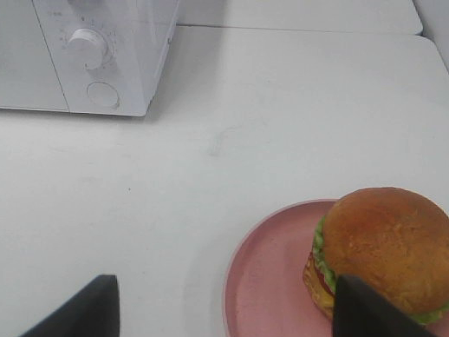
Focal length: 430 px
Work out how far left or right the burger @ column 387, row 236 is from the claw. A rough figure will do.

I'd say 11 centimeters to the right.

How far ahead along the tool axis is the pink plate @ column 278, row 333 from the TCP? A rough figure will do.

I'd say 18 centimeters.

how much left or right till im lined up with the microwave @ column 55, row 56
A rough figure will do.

17 centimeters to the left, approximately.

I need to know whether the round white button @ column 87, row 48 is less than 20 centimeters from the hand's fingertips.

no

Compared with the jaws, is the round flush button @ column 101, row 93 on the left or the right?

The round flush button @ column 101, row 93? left.

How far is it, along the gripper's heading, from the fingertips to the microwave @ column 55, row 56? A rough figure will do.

About 39 centimeters along the axis.

